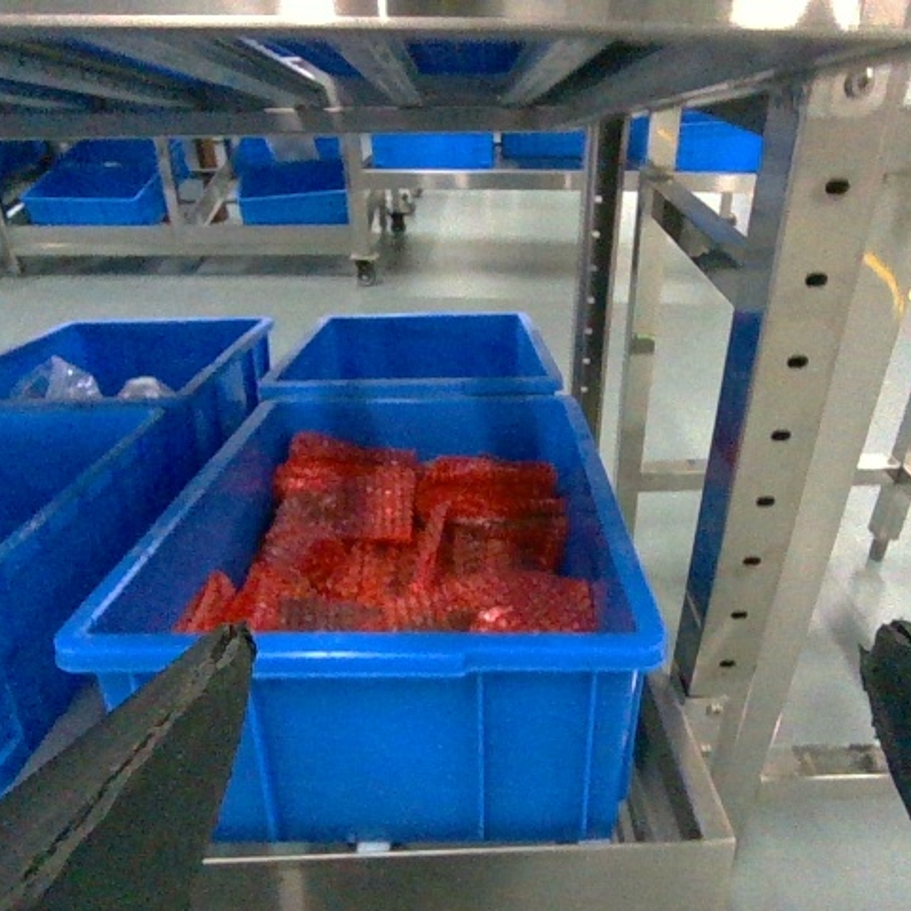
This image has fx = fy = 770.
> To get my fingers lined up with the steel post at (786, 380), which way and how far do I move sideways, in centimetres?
16.3 cm right
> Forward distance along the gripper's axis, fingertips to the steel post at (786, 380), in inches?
approx. 13.5 in
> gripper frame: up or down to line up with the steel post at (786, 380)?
down
